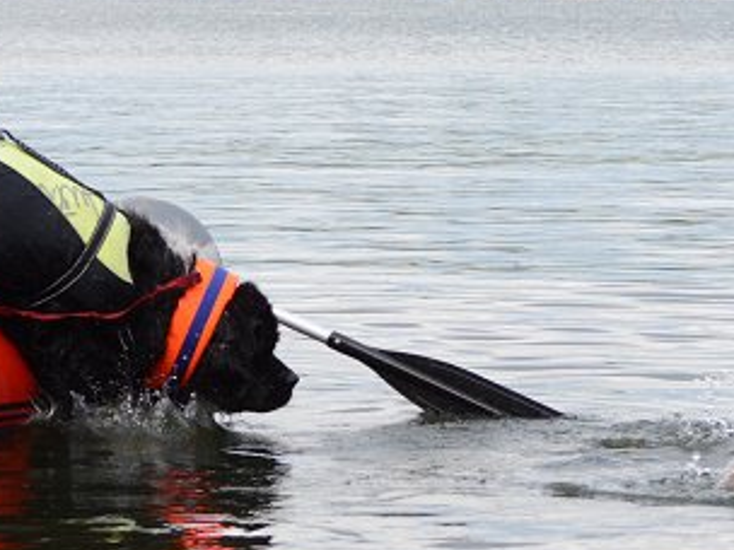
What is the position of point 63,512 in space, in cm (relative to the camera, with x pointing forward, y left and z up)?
(860, 98, -77)

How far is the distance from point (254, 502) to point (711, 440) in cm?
192

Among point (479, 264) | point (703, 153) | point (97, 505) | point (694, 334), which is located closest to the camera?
point (97, 505)

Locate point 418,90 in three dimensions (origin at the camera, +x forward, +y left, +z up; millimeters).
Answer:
(42722, -838, 2979)

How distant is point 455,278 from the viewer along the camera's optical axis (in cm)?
1522

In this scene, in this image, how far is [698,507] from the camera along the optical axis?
8.65 meters

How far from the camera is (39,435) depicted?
32.2 ft

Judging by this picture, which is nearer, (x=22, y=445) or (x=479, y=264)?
(x=22, y=445)

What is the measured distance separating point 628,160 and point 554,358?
13.5 metres

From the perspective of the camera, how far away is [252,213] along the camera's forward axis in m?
19.1

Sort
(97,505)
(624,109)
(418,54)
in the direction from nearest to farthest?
(97,505) < (624,109) < (418,54)

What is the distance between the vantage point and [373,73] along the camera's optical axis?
50.5 meters

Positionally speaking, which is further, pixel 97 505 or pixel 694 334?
pixel 694 334

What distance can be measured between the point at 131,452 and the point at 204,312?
1.89 feet

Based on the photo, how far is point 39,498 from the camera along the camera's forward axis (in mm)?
8816

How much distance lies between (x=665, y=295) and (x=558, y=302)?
68 cm

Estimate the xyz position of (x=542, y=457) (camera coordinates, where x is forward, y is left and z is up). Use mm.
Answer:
(9629, -632, -657)

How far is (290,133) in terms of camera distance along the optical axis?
2933 cm

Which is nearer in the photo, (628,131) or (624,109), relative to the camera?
(628,131)

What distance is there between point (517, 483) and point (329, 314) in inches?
177

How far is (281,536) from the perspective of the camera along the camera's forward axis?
27.0 ft

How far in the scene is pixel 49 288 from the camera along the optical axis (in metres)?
9.38

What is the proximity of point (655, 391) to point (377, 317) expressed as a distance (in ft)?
8.43
